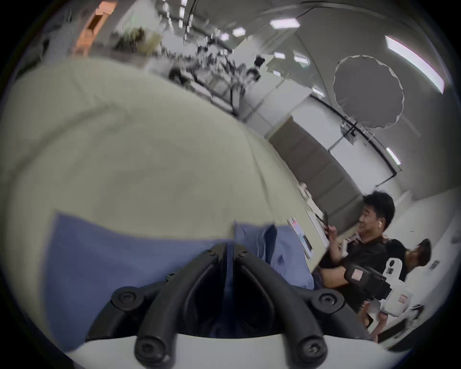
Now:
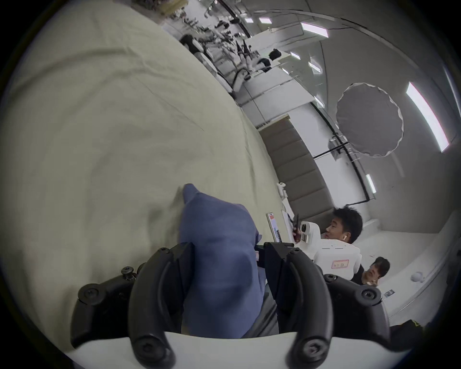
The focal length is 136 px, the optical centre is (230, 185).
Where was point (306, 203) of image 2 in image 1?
[331, 198]
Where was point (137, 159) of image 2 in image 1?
[139, 199]
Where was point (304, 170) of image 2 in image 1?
[321, 165]
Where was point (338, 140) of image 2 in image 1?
[348, 123]
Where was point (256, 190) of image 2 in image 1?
[271, 200]
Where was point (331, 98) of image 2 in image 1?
[327, 84]
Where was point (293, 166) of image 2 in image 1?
[309, 165]
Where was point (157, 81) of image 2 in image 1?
[147, 125]
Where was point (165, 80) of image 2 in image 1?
[155, 122]
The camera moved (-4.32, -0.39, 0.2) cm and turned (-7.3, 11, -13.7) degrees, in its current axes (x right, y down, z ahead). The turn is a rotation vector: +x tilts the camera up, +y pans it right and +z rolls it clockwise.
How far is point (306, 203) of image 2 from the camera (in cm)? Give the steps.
Same point in image 1: (331, 198)
Lens distortion: too large to triangulate
Depth by eye ~ 91.3 cm
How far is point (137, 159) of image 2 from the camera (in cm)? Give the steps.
Same point in image 1: (139, 199)
Lens distortion: too large to triangulate
Depth by eye ~ 11.9 cm
